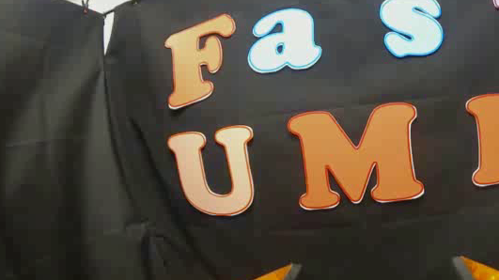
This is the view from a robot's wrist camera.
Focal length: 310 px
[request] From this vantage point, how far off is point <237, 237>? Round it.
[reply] 105 cm.
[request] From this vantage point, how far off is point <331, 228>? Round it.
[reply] 92 cm.
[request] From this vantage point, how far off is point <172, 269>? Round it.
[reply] 115 cm.
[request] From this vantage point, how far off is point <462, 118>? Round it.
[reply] 75 cm.
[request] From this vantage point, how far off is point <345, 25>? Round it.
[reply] 91 cm.
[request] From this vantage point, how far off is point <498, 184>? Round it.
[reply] 70 cm.
